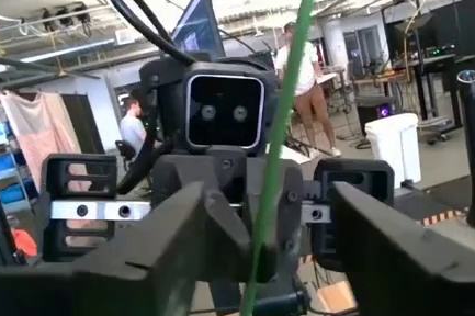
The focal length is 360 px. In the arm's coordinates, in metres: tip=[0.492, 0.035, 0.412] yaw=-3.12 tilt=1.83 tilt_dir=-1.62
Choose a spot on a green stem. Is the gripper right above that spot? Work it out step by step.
Green stem: at (270, 185)
Going straight down, the gripper lands at: (269, 197)
Offset right in the image ≈ 0.002 m
Offset up in the image ≈ 0.003 m
Image right, in the arm's axes = (cos(yaw), sin(yaw)) = (cos(-3.12), sin(-3.12)) = (-1.000, -0.022)
Image up, in the arm's axes = (-sin(yaw), cos(yaw)) = (0.022, -1.000)
Move = offset right × image right + offset up × image up = 0.002 × (-1.000, -0.022) + 0.003 × (0.022, -1.000) = (-0.002, -0.003) m
New position = tip + move = (0.492, 0.035) + (-0.002, -0.003) = (0.490, 0.032) m
Distance to move = √((-0.002)² + (-0.003)²) = 0.004 m
Lined up (within 0.02 m)? 0.004 < 0.02, so yes
